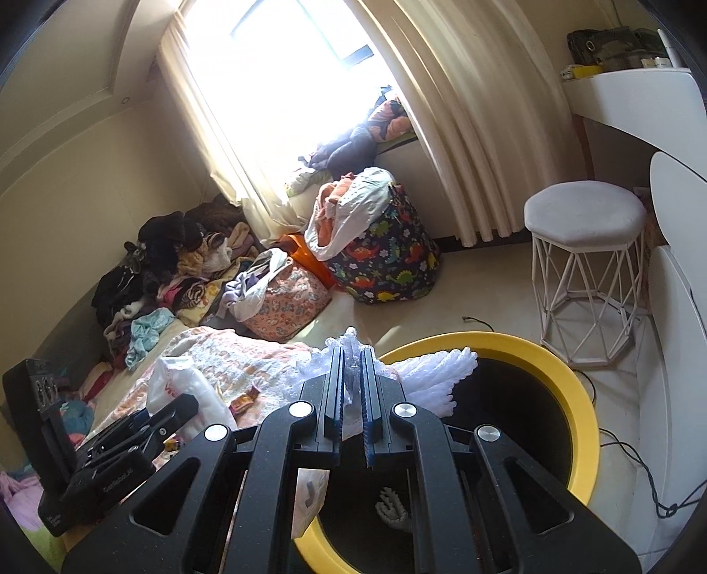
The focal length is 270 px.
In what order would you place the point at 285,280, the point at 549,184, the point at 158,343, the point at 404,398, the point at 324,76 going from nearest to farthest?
the point at 404,398 → the point at 549,184 → the point at 158,343 → the point at 285,280 → the point at 324,76

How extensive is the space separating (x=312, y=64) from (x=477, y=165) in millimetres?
1754

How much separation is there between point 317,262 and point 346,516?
62.61 inches

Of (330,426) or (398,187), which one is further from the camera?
(398,187)

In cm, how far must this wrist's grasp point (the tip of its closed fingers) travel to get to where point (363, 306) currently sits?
131.9

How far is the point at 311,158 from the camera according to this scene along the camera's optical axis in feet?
5.504

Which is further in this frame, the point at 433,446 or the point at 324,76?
the point at 324,76

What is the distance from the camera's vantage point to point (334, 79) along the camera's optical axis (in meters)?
1.693

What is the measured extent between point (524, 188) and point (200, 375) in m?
1.254

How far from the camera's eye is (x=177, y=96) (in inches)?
55.52

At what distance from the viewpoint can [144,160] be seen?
1.899 m

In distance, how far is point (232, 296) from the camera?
1427 millimetres

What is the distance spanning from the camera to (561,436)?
5.87 inches

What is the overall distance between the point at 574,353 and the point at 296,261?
4.904 feet

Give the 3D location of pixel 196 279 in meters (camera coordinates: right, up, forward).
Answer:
(-1.072, 0.073, 1.662)

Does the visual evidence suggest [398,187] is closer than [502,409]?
No

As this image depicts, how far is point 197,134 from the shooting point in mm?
1593

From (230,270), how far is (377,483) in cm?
176.8

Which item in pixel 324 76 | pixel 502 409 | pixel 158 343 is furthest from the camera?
pixel 324 76

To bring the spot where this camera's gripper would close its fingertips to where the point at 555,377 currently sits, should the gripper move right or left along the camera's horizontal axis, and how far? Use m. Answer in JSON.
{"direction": "right", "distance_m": 0.169}

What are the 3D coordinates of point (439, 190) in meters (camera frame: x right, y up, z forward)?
(0.422, 0.479, 1.193)

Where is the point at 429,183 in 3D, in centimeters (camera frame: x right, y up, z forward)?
(37.5, 51.5, 120.6)

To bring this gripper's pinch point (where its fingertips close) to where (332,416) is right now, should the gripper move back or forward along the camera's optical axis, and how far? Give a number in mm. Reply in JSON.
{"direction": "back", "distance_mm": 48}

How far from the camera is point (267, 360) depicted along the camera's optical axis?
450mm

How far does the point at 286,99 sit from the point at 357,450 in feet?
7.439

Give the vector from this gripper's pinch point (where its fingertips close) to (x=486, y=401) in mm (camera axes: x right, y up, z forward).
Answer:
(149, -87, 128)

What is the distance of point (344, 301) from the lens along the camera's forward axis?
159.0 cm
